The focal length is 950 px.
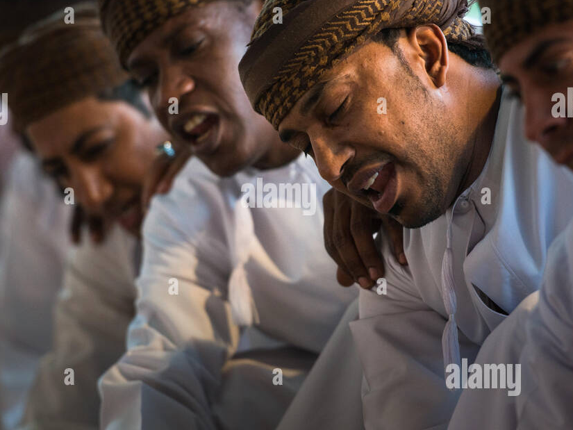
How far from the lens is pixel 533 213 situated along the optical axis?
4.81 feet

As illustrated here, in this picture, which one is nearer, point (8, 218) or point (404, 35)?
point (404, 35)

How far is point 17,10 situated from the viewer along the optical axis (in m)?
2.58

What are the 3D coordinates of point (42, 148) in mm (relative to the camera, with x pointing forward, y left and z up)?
(2236, 575, 157)

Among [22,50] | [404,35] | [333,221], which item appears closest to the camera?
[404,35]

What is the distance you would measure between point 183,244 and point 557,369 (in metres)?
0.98

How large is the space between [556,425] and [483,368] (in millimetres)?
149

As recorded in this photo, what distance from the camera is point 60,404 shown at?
232 centimetres

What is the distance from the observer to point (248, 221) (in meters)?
2.02

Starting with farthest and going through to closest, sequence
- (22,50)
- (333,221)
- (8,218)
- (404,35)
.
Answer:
1. (8,218)
2. (22,50)
3. (333,221)
4. (404,35)

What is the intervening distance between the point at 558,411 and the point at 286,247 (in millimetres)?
838

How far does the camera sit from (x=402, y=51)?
1.41 metres

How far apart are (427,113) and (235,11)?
0.57 m

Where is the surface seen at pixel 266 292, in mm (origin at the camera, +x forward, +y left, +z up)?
(2015, 43, -163)

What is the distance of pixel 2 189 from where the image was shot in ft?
11.7

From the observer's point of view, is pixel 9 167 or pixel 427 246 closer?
pixel 427 246

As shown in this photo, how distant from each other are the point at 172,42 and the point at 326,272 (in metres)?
0.55

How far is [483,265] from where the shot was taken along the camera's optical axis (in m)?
1.47

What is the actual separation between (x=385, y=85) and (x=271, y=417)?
857mm

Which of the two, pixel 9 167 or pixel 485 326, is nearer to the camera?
pixel 485 326

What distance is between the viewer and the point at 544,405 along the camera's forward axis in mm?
1299

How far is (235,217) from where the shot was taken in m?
2.04

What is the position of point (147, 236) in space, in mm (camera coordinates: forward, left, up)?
(2073, 303, -47)
